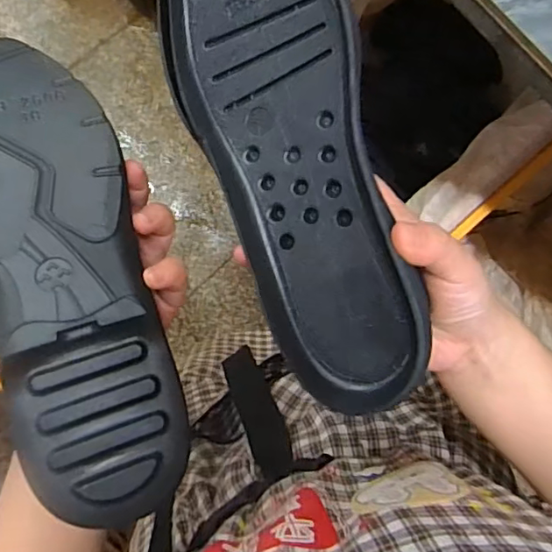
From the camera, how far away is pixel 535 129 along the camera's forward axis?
845mm

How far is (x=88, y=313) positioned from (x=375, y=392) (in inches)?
5.64

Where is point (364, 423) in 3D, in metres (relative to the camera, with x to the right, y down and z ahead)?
(0.068, 0.112, 0.439)

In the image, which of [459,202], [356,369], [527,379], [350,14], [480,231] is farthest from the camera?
[480,231]

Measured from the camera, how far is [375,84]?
1205 mm

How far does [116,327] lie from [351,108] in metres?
0.156

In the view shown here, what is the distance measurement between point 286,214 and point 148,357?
10.2cm

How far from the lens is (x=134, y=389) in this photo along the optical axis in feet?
0.904

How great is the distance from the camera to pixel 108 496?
0.267m

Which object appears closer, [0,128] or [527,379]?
[0,128]

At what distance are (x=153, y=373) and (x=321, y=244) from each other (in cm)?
10.6

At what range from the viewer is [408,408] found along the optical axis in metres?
0.473

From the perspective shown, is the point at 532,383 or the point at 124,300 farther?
the point at 532,383

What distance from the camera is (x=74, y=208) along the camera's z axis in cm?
27.7

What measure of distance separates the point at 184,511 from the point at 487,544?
0.258 metres

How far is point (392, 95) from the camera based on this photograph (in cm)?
121.0

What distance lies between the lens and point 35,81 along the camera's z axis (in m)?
0.291

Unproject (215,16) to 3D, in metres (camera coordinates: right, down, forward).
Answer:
(-0.033, -0.143, 0.294)

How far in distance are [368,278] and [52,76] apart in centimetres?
20.0

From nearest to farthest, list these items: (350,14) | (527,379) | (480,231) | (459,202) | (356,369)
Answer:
1. (350,14)
2. (356,369)
3. (527,379)
4. (459,202)
5. (480,231)

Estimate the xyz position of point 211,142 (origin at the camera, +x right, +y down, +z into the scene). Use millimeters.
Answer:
(-36, -74, 304)

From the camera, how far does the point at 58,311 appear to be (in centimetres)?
26.6
